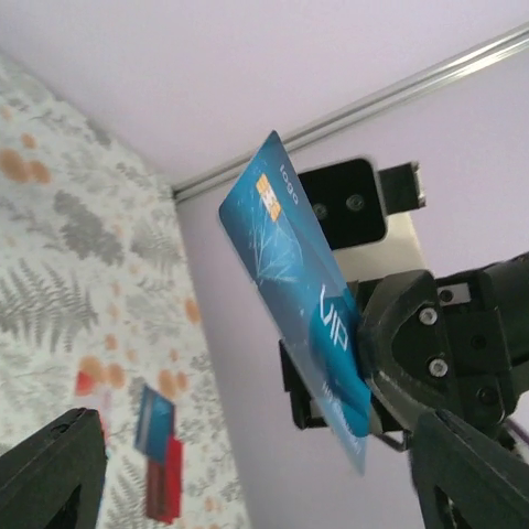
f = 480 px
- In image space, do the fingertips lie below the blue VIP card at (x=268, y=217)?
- Yes.
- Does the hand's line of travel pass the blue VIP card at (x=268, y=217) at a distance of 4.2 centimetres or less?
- Yes.
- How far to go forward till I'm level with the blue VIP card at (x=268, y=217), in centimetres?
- Still 4 centimetres.
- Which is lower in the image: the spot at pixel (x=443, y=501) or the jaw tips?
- In the image, the spot at pixel (x=443, y=501) appears lower than the jaw tips.
